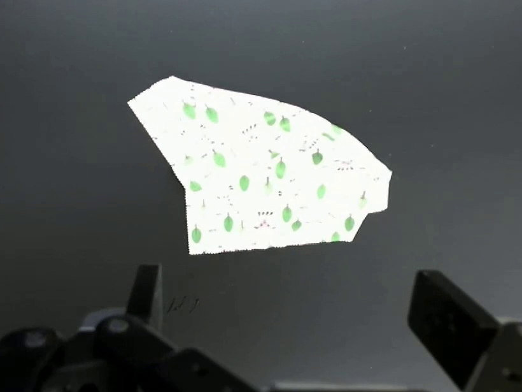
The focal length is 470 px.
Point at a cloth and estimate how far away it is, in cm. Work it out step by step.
Location: (262, 166)
Opposite edges: (256, 95), (269, 248)
Size in the image = √((269 − 256)² + (248 − 95)²) = 154 px
Real size ≈ 17.8 cm
Distance from the camera = focal length × real size ÷ size in the image = 470 × 17.8 ÷ 154 = 54.3 cm
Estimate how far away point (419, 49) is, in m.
0.491
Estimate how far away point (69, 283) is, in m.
0.556
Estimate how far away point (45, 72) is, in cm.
46.2
